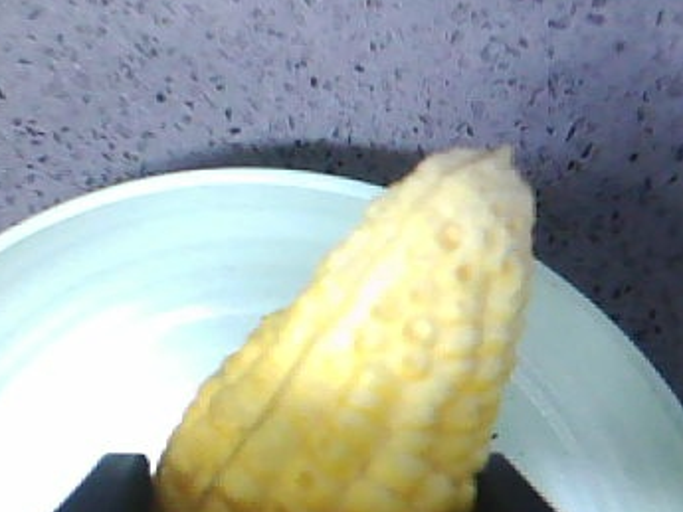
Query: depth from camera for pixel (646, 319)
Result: 215 mm
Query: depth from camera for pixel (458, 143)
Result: 217 mm
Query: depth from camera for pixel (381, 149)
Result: 217 mm
